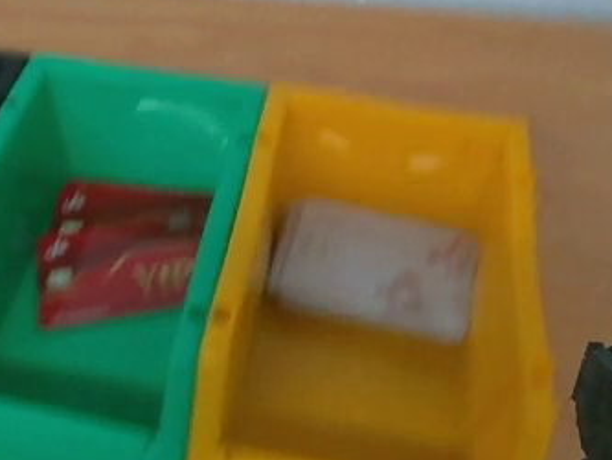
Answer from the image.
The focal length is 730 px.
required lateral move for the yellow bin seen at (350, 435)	right
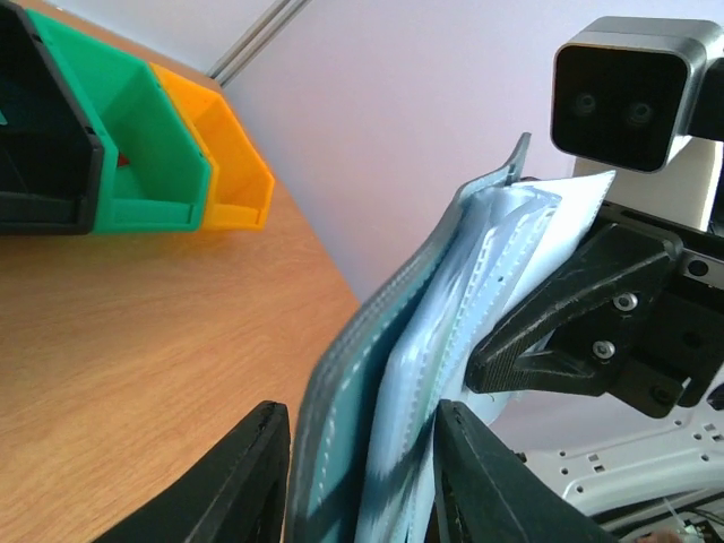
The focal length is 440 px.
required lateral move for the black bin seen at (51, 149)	left
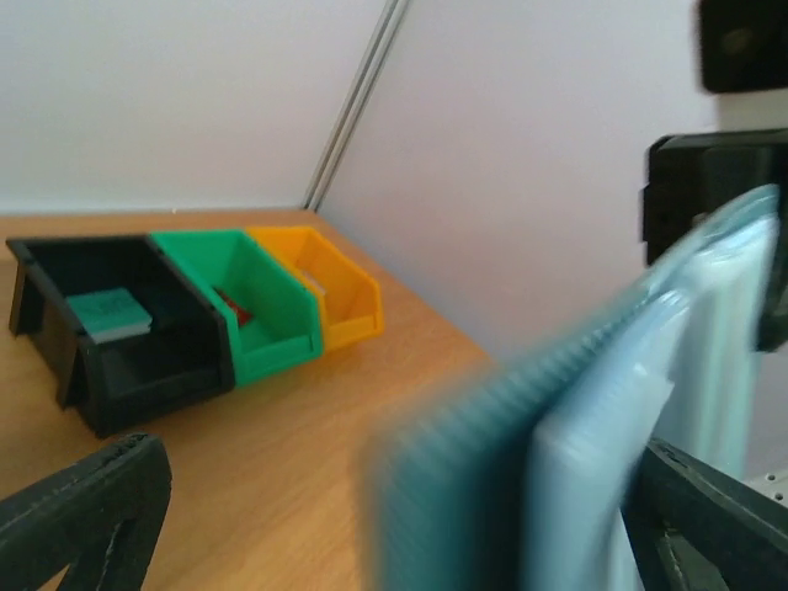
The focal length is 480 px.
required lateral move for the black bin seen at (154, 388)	left
